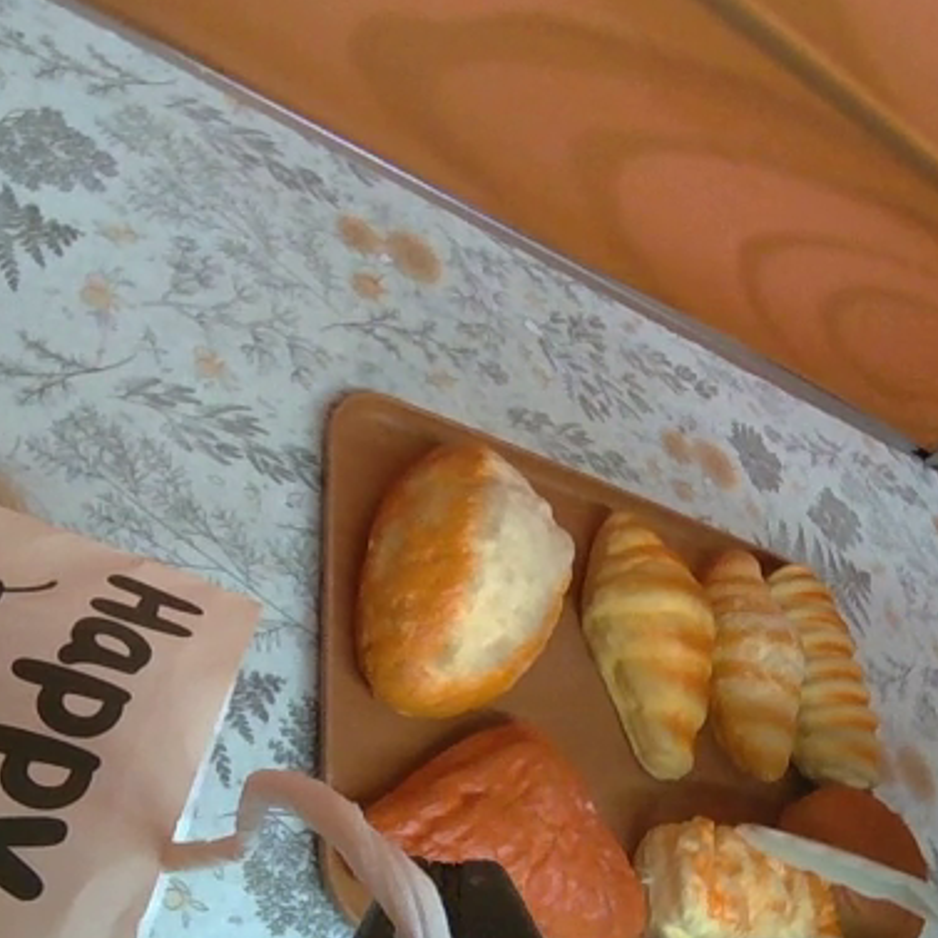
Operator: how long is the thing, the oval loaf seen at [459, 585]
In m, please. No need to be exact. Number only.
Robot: 0.13
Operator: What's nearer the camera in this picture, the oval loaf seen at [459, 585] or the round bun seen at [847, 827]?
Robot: oval loaf
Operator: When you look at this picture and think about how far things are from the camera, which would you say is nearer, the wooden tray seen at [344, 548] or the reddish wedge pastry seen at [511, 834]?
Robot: reddish wedge pastry
